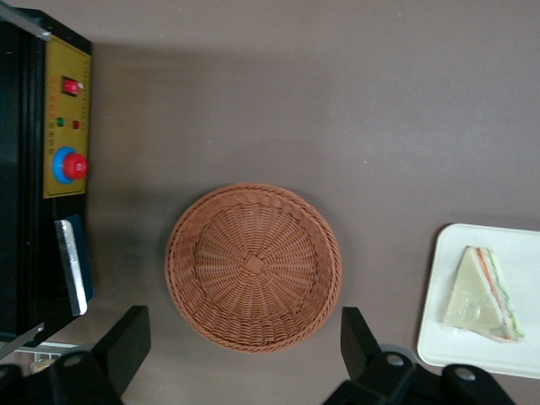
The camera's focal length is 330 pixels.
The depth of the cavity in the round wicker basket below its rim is 43 millimetres.
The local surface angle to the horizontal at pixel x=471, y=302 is 5 degrees.
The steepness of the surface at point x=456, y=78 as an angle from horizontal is 0 degrees.
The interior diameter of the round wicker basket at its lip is 273 millimetres.
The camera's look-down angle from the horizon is 81 degrees.
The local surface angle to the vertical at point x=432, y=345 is 88 degrees.
